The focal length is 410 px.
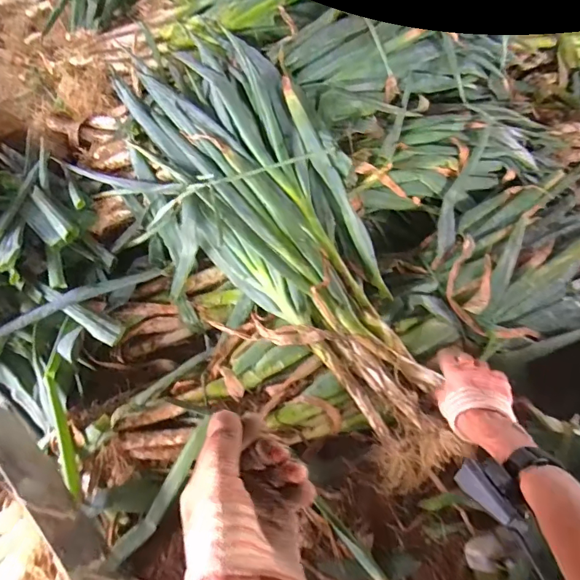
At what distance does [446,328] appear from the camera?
2.237ft

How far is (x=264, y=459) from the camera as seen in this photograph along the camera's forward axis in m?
0.312

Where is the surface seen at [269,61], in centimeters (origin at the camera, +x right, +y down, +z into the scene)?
(-4.0, -44.3, 80.2)

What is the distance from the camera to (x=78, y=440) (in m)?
0.654

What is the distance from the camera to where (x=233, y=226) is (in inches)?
28.52

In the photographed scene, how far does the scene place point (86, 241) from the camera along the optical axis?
0.783 meters

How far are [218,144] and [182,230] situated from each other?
6.78 inches

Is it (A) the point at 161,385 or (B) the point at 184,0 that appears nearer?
(A) the point at 161,385

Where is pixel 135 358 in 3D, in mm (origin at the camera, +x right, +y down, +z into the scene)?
(-294, 130, 788)

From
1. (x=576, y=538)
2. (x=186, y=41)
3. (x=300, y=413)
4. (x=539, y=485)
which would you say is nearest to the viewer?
(x=576, y=538)

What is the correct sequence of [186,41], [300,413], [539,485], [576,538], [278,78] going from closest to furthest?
[576,538] → [539,485] → [300,413] → [278,78] → [186,41]

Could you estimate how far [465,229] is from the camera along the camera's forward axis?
0.767 meters

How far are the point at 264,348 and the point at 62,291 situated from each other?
0.386 metres

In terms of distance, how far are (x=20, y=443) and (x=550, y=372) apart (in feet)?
2.657

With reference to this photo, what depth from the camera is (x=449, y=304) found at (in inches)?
27.71

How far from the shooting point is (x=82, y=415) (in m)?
0.699

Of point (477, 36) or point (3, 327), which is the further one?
point (477, 36)

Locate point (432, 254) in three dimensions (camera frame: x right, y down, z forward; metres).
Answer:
(0.258, -0.064, 0.750)

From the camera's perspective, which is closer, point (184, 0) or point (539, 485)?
point (539, 485)

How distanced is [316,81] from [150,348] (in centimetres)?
59.5

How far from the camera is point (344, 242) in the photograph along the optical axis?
73.8 centimetres

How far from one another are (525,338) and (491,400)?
0.248 metres

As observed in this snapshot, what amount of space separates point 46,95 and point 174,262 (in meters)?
0.726
